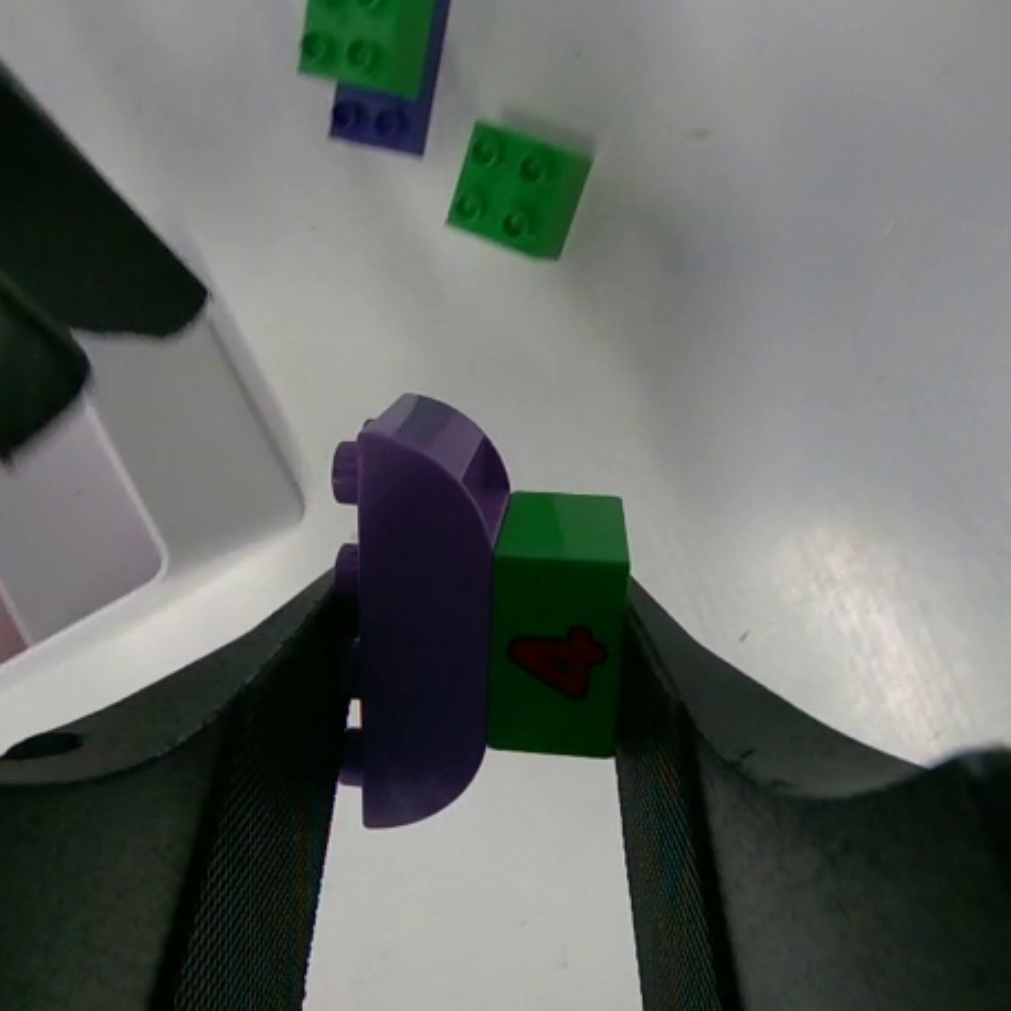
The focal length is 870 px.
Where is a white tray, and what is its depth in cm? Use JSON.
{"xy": [232, 449], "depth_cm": 30.8}
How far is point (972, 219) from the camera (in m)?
0.219
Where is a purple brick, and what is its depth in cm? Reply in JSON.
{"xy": [420, 614], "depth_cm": 12.4}
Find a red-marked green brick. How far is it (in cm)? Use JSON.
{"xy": [559, 636], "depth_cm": 12.5}
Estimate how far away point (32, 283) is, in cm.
15.6
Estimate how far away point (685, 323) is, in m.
0.254
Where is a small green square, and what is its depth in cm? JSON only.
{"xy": [519, 184], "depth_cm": 24.6}
